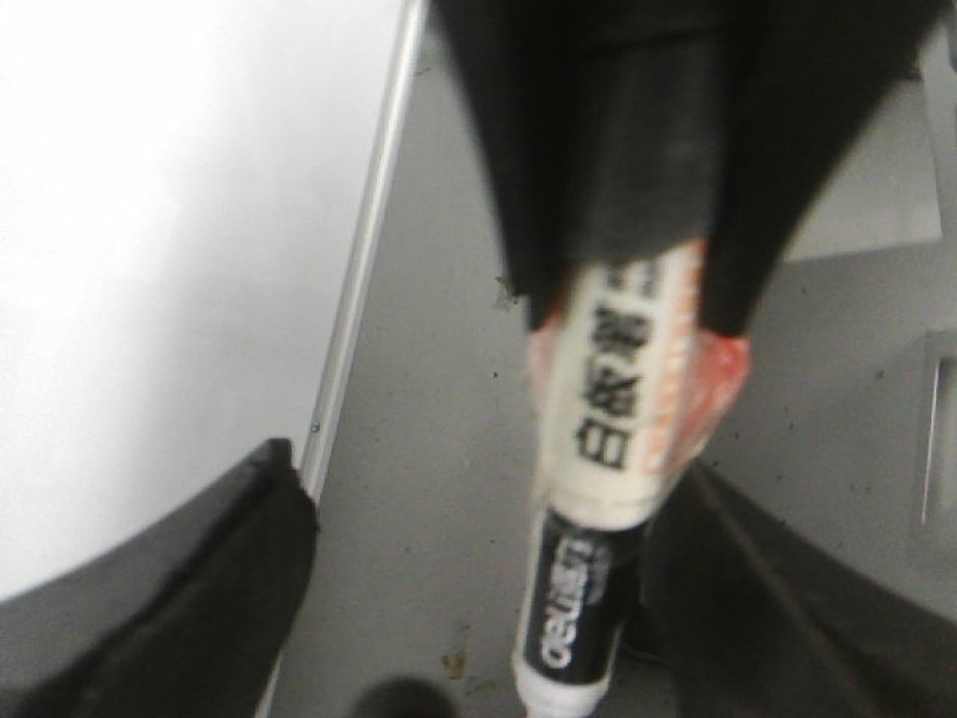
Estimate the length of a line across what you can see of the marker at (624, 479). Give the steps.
Actual size ≈ 1.7 cm
Opposite edges: (537, 468), (672, 486)
Apparent size = √((672 − 537)² + (486 − 468)²) = 136 px
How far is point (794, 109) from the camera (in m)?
0.061
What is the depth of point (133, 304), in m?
0.295
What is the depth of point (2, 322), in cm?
25.5
